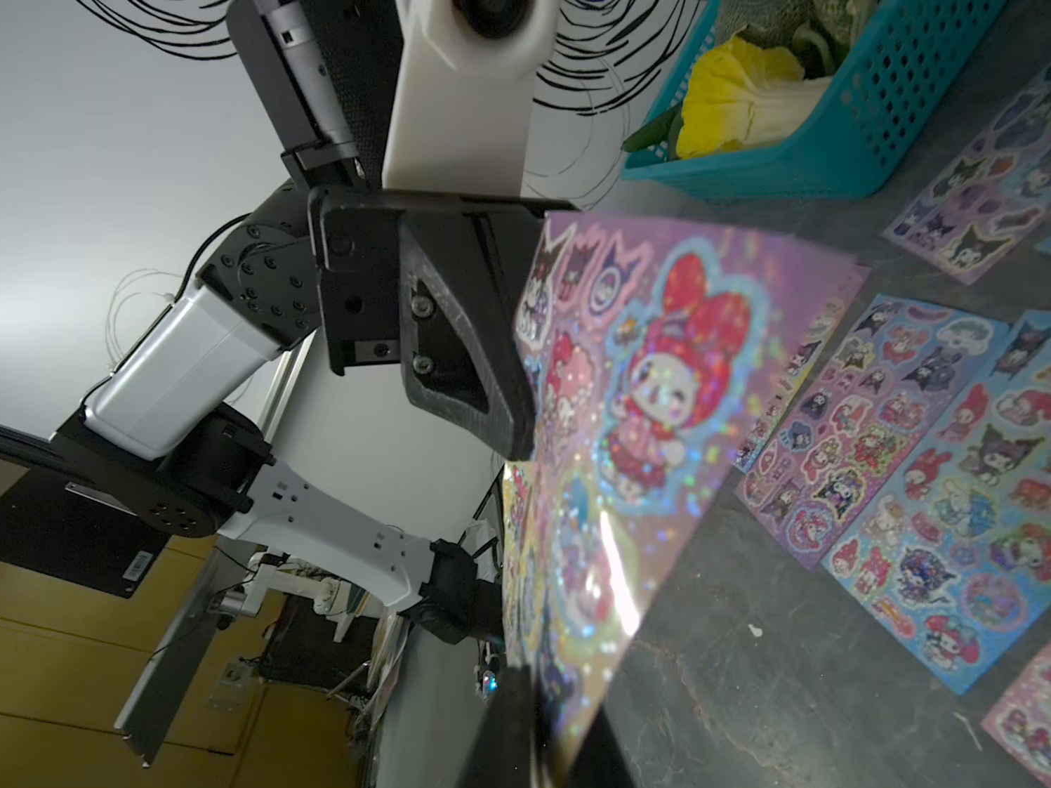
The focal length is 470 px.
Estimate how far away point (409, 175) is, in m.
0.16
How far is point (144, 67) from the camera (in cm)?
56.1
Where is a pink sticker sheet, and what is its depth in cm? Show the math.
Pixel: (915, 349)
Opposite edges: (818, 376), (910, 450)
Size in pixels = sqrt((910 - 818)^2 + (450 - 376)^2) = 118 px
Physical size: about 8.1 cm
Distance from the camera = focal length * physical size / size in pixels = 470 * 8.1 / 118 = 32.3 cm
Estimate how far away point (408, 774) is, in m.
0.70
